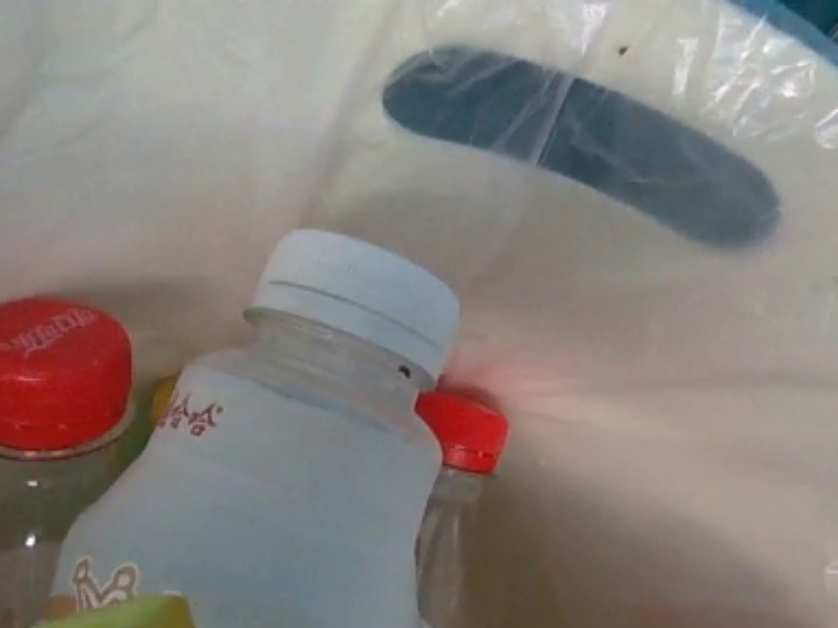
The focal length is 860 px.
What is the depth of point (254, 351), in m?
0.161
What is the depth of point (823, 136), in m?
0.162
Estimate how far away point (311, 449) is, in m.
0.149
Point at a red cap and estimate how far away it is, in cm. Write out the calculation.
Pixel: (44, 375)
Edge pixels: (43, 298), (43, 449)
Span in pixels = 449 - 298 = 151 px
Physical span ≈ 3.0 cm
Depth = focal length * physical span / span in pixels = 860 * 3.0 / 151 = 17.1 cm
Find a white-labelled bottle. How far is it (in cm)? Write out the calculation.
Pixel: (272, 497)
Edge pixels: (157, 423), (413, 591)
Span in pixels = sqrt((413 - 157)^2 + (591 - 423)^2) = 306 px
Physical span ≈ 5.5 cm
Depth = focal length * physical span / span in pixels = 860 * 5.5 / 306 = 15.5 cm
